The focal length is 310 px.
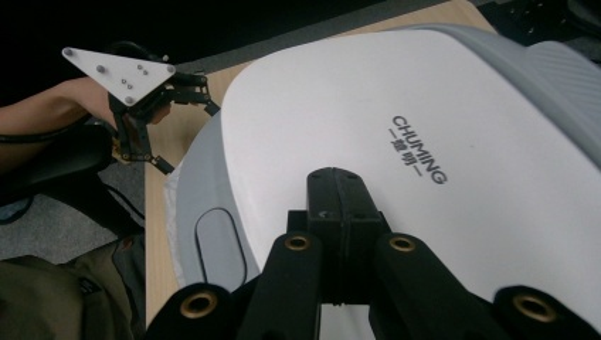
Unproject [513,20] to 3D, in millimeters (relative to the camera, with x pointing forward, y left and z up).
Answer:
(1275, -892, 623)

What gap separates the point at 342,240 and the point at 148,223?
0.427 m

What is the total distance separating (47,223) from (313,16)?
1450 mm

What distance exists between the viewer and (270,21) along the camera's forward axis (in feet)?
4.326

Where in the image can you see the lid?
[396,142]

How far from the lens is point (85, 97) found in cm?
38.0

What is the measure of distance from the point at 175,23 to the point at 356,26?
76.8 cm

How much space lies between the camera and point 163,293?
0.387 m

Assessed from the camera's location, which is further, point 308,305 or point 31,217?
point 31,217

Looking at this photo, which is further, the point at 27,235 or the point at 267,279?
the point at 27,235

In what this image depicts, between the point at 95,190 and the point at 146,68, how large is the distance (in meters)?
0.320

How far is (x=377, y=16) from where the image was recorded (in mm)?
1392

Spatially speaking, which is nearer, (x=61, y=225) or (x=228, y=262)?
(x=228, y=262)

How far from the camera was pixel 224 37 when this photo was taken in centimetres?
130.8

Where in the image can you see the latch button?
(218, 248)

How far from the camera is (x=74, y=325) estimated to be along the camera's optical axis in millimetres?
413

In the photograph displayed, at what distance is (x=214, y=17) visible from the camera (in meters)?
1.227

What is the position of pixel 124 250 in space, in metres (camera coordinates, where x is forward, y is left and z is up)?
(0.518, 0.297, -0.136)

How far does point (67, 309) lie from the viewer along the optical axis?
1.382 ft
